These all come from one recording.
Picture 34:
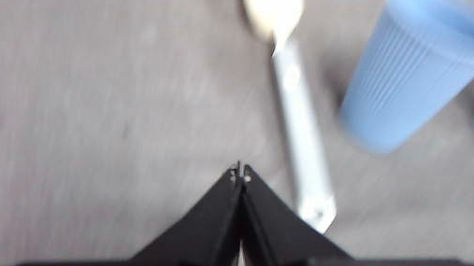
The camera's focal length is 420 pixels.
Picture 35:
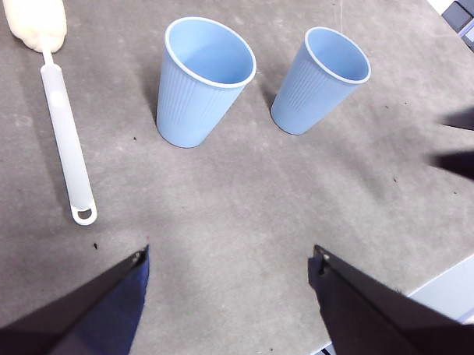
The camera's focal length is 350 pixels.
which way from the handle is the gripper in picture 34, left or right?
left

